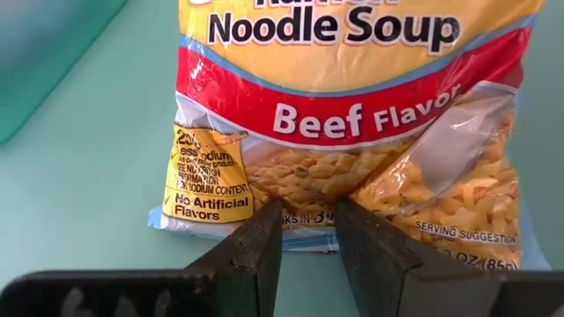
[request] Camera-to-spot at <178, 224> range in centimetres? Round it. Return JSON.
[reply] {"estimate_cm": 10}
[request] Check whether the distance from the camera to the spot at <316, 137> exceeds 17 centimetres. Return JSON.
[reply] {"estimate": false}
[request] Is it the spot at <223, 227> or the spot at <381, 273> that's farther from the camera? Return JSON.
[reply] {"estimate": "spot at <223, 227>"}
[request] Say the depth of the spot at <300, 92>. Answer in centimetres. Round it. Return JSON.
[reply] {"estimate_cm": 8}
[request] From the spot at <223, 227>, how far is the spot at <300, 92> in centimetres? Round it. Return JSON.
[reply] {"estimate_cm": 5}
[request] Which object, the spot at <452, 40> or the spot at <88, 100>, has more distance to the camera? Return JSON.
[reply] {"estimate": "spot at <88, 100>"}
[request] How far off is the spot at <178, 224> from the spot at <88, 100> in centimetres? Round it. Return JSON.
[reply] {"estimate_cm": 10}
